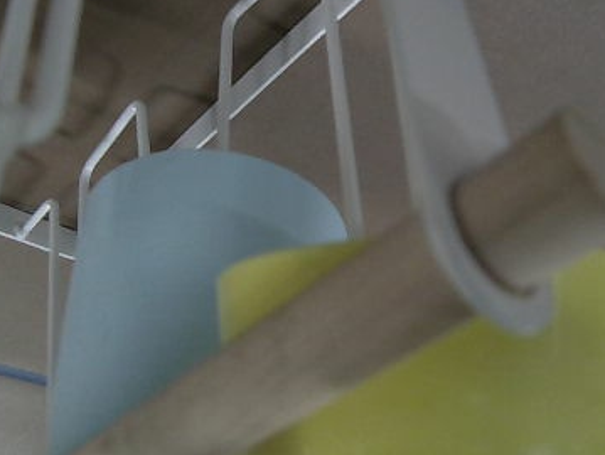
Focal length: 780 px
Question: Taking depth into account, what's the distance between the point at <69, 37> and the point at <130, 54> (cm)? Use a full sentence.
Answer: The point at <69, 37> and the point at <130, 54> are 17.7 centimetres apart.

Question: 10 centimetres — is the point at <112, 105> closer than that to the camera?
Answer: nope

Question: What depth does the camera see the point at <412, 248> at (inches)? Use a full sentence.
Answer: The range from the camera to the point at <412, 248> is 3.1 inches.

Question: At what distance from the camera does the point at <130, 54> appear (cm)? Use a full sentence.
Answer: The camera sees the point at <130, 54> at a depth of 26.7 centimetres.

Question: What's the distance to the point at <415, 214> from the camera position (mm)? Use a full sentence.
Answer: In this image, the depth of the point at <415, 214> is roughly 80 millimetres.

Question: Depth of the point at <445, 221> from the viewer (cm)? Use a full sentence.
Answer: The point at <445, 221> appears at a camera distance of 7.6 centimetres.

